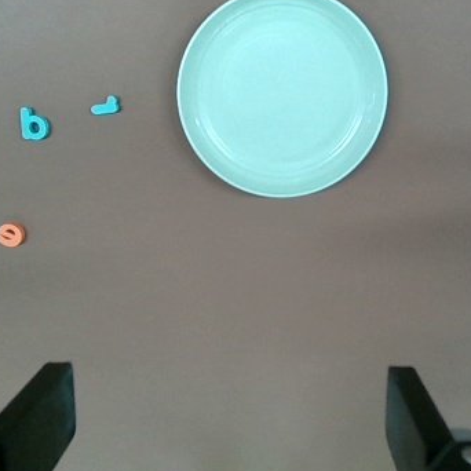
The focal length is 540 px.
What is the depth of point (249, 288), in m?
0.577
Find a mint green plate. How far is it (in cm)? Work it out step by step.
Location: (284, 72)
Edges: (178, 91), (386, 91)
Size in pixels = 386 - 178 = 208 px
Real size ≈ 19.6 cm
Depth = focal length · real size / size in pixels = 540 · 19.6 / 208 = 50.9 cm
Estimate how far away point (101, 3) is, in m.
0.504
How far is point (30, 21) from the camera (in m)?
0.508
